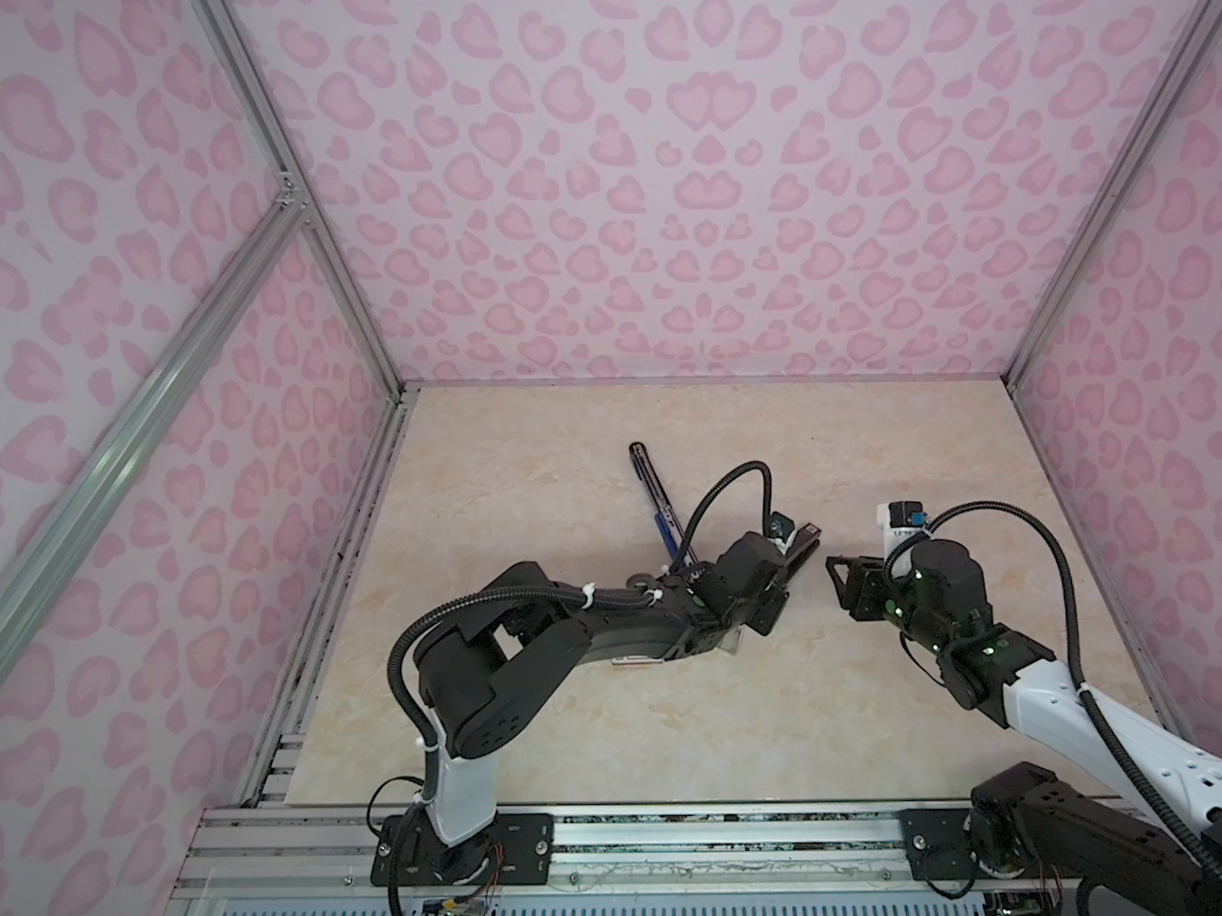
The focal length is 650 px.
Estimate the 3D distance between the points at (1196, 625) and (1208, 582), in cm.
6.5
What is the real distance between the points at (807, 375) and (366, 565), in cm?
84.0
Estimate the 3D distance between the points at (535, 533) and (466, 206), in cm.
51.4
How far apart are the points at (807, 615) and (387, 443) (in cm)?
78.6
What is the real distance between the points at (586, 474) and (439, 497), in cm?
24.2
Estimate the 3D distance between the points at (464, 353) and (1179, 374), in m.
1.13
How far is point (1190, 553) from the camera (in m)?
0.88
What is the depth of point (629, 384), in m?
1.24
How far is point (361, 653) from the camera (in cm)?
89.7
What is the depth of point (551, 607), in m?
0.53
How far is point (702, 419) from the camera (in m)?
1.18
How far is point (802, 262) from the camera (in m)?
1.08
